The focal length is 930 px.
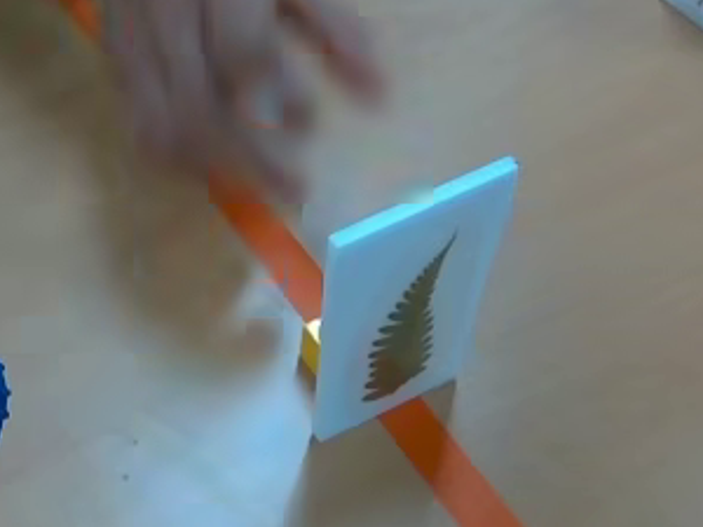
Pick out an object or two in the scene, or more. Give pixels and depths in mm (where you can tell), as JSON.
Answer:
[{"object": "card", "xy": [413, 319], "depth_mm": 293}, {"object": "small yellow brick", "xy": [308, 343]}]

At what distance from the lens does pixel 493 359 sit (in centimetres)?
34.9

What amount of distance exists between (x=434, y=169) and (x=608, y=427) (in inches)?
5.20

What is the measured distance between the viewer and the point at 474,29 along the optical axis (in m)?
0.46

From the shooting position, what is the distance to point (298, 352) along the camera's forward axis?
33.9 centimetres

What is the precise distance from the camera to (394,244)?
0.26m

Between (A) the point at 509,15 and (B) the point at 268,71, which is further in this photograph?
(A) the point at 509,15

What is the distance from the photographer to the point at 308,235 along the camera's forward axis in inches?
14.71

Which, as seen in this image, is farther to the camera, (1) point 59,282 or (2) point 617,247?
(2) point 617,247

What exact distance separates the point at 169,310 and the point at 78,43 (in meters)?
0.16

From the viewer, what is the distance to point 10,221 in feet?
1.17

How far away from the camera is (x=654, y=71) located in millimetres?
466

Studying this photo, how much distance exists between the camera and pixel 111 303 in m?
0.34

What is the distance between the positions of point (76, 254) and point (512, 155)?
192 millimetres

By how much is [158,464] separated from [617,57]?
304 mm

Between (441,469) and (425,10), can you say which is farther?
(425,10)

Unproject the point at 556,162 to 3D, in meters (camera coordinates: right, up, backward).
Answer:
(0.089, 0.043, -0.415)

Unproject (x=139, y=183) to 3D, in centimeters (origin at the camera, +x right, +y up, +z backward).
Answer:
(-8.7, 3.2, -37.8)
